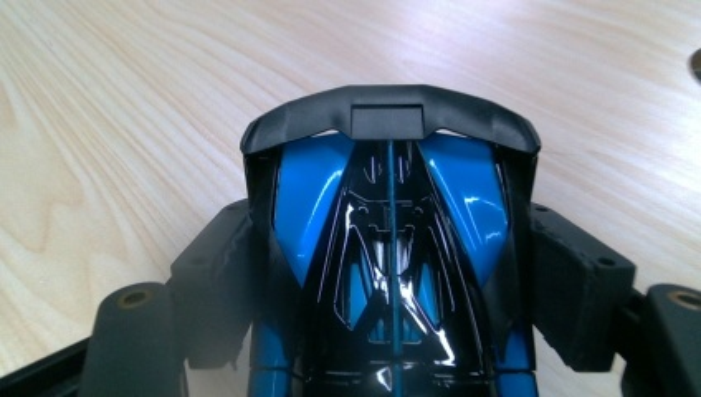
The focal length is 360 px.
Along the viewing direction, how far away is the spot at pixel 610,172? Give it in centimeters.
14.9 centimeters.
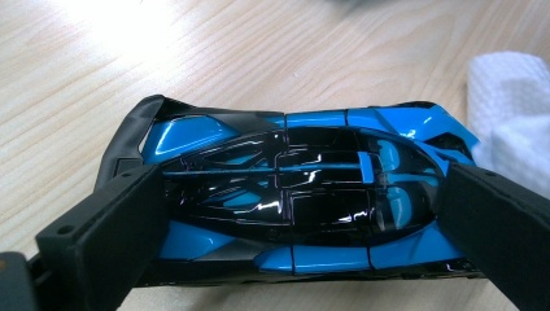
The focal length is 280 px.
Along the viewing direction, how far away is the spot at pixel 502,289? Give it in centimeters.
6.5 centimeters.
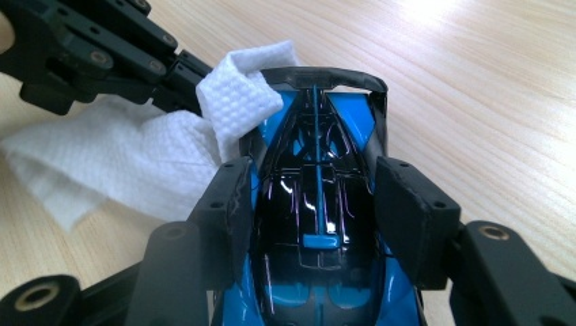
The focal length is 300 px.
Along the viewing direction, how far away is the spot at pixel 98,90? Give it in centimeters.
11.1 centimeters.
